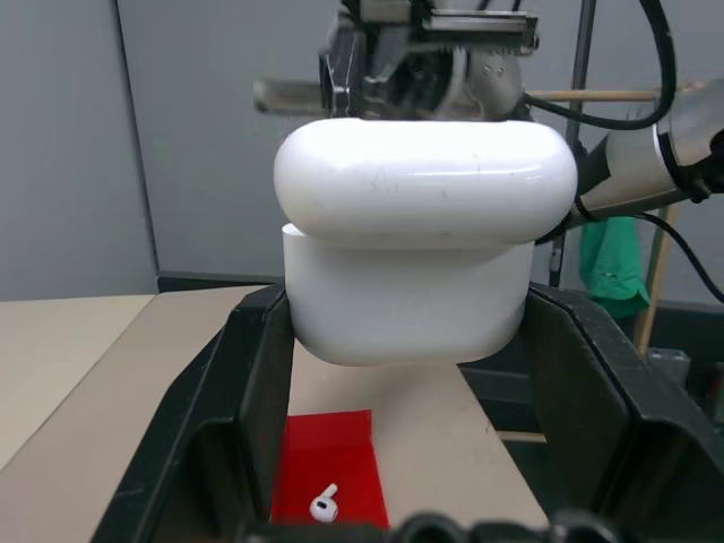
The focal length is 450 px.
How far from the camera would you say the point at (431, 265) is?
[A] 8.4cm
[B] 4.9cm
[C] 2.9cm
A

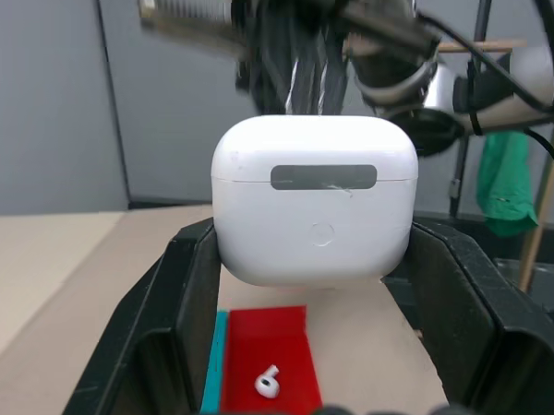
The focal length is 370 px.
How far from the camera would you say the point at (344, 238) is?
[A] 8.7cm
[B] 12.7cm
A

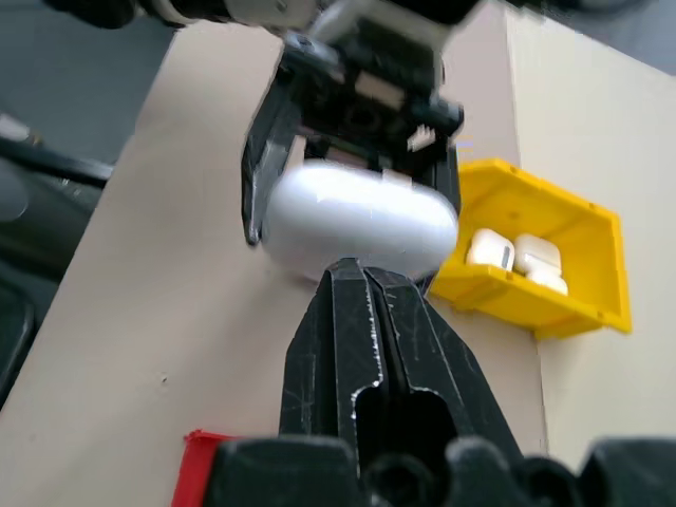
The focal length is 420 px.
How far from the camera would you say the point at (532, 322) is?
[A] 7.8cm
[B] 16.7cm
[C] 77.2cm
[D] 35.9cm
D

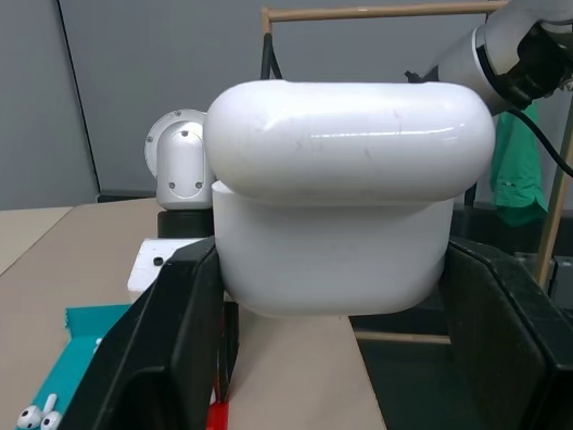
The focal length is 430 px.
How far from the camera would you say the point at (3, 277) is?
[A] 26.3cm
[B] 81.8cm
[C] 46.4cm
C

